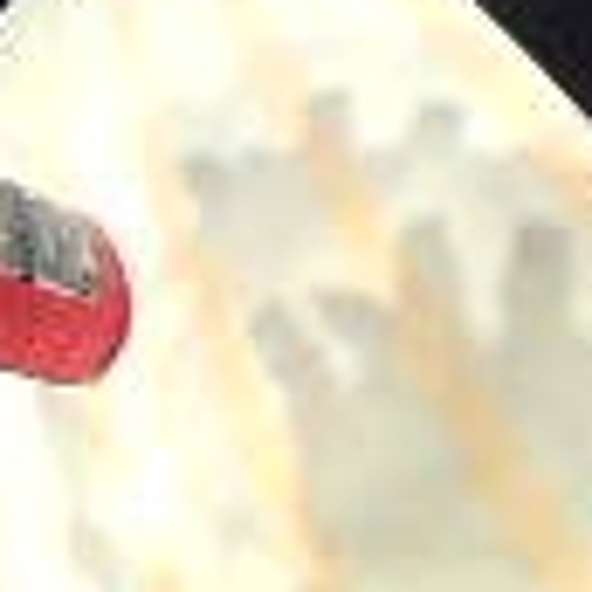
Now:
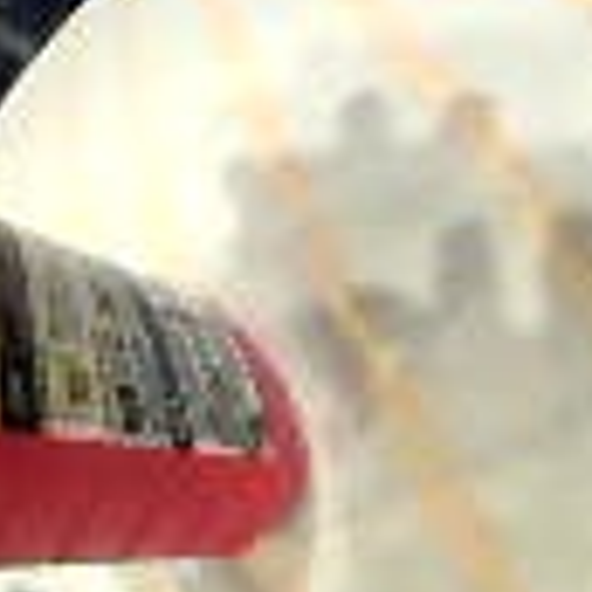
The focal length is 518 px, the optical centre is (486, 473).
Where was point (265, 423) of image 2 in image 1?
[96, 282]
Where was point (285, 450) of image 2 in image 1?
[108, 304]
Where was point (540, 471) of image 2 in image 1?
[277, 297]
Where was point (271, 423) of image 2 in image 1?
[100, 281]
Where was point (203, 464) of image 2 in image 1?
[39, 294]
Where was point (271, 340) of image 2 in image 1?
[119, 237]
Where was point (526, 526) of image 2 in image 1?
[265, 339]
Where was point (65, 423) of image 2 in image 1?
out of view
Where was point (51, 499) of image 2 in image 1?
out of view
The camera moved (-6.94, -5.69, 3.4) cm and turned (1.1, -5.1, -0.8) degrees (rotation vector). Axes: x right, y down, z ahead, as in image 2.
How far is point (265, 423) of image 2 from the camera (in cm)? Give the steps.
Same point in image 1: (96, 282)
Lens distortion: too large to triangulate
Depth ≈ 13.7 cm
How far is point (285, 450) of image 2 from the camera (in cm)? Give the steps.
Same point in image 1: (108, 304)
Lens distortion: too large to triangulate
Depth ≈ 14.3 cm
